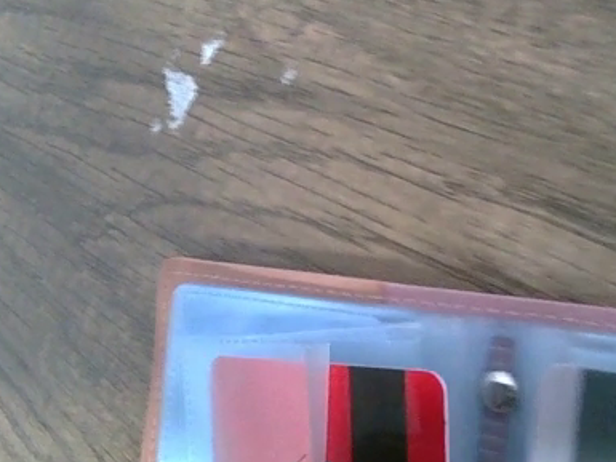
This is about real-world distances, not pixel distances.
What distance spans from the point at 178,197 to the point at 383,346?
0.07 meters

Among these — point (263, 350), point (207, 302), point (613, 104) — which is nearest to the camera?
point (613, 104)

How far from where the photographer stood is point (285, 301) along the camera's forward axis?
0.417 feet

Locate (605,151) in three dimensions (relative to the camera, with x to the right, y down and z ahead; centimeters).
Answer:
(4.7, -1.2, 9.8)

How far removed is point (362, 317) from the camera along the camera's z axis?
114mm

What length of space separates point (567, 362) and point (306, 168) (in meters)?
0.06

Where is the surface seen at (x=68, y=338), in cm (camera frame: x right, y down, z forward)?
(-6.7, 3.0, 17.1)

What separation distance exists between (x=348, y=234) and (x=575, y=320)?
0.04 metres

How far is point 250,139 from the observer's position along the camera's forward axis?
0.14m

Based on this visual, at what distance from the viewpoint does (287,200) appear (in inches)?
5.21

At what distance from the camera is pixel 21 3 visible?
7.79 inches

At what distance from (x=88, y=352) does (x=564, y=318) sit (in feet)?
0.40

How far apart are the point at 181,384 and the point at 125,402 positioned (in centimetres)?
2.4

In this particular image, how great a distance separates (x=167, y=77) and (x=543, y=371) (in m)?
0.11

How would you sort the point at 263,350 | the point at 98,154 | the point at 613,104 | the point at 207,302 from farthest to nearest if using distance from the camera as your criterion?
the point at 98,154 → the point at 207,302 → the point at 263,350 → the point at 613,104

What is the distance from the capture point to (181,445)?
0.454 ft

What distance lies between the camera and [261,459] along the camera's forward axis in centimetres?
11.5

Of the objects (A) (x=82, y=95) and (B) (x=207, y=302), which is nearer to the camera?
(B) (x=207, y=302)

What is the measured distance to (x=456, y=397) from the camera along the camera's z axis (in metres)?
0.10

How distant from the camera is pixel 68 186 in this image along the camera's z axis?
0.579 ft

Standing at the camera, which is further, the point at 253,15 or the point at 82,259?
the point at 82,259

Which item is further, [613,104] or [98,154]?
[98,154]

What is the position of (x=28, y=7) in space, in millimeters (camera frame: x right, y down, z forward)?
(-86, -68, 195)
